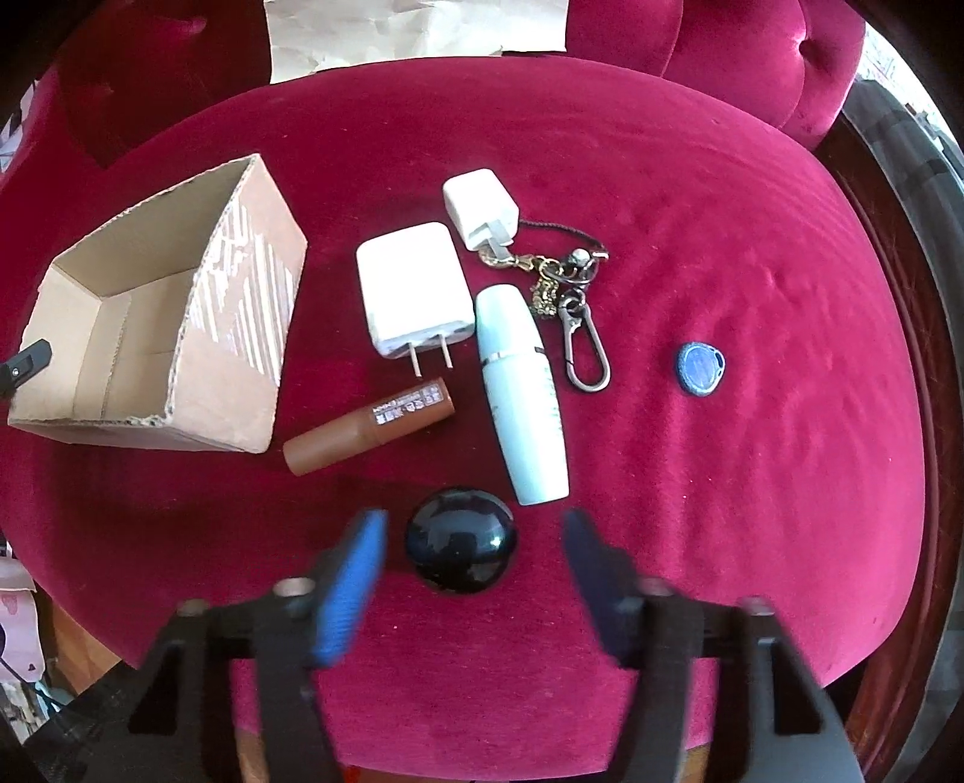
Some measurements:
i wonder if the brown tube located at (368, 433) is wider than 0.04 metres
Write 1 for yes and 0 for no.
0
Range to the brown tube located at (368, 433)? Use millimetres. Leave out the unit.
140
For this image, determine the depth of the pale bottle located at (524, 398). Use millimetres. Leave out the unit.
134
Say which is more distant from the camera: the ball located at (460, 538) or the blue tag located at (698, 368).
blue tag
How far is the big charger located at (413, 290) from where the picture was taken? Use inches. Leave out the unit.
5.6
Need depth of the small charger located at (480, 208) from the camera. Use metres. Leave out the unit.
0.149
